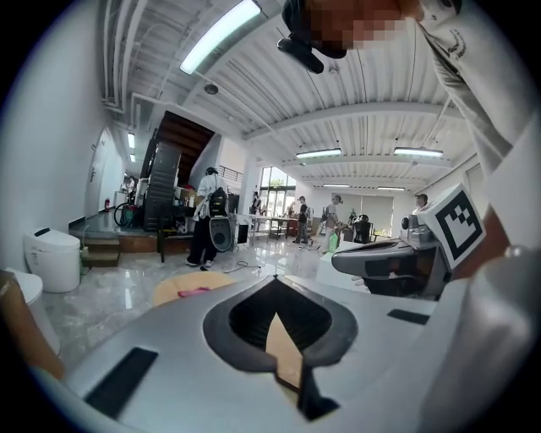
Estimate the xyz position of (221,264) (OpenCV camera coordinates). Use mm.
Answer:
(-795, 778, 1817)

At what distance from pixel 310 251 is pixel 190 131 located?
4.123 metres

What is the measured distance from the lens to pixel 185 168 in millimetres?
3123

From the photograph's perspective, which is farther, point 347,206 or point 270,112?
point 347,206

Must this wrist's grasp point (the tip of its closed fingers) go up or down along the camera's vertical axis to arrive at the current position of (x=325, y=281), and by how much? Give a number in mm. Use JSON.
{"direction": "down", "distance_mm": 533}

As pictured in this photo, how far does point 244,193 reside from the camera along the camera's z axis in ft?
10.276

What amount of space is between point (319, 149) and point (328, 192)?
6.178ft

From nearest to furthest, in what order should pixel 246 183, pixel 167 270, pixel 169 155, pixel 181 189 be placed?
pixel 167 270 < pixel 169 155 < pixel 181 189 < pixel 246 183

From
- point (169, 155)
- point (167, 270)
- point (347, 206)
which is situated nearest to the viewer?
point (167, 270)

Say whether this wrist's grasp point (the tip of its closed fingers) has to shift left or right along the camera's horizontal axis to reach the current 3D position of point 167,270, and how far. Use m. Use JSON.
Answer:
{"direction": "left", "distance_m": 1.347}

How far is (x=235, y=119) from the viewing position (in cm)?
228.5

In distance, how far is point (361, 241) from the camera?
9.366ft

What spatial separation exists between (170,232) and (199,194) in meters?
0.873

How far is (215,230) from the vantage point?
1609mm

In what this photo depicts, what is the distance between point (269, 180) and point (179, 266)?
166.60 inches

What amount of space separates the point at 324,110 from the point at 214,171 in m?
2.073

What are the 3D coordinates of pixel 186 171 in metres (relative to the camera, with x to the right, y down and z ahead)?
(-2.524, -1.258, 3.222)

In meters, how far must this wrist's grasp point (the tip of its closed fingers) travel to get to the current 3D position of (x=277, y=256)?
2.582

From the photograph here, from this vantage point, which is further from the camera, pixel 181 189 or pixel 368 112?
pixel 181 189

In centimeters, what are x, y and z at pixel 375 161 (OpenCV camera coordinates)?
(274.5, -141.1, 269.9)

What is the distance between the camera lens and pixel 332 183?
4.579 metres

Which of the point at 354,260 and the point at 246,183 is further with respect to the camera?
the point at 246,183

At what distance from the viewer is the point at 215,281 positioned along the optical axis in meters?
0.693

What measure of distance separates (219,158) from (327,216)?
9.769 feet

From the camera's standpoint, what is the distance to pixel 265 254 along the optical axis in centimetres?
261.8

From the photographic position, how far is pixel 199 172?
2993 millimetres

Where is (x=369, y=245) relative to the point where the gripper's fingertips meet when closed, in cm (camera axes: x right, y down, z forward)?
(14.1, -0.5, 5.5)
